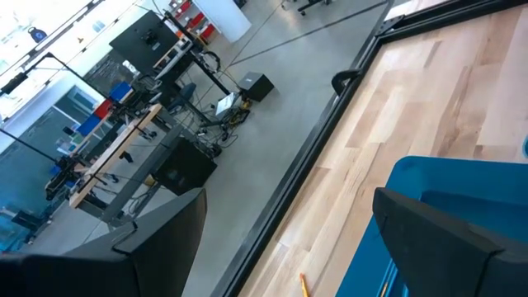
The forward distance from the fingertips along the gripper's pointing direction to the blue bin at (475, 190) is 19.2 centimetres.
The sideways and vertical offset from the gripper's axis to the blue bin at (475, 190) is 24.4 centimetres right and 10.0 centimetres down.
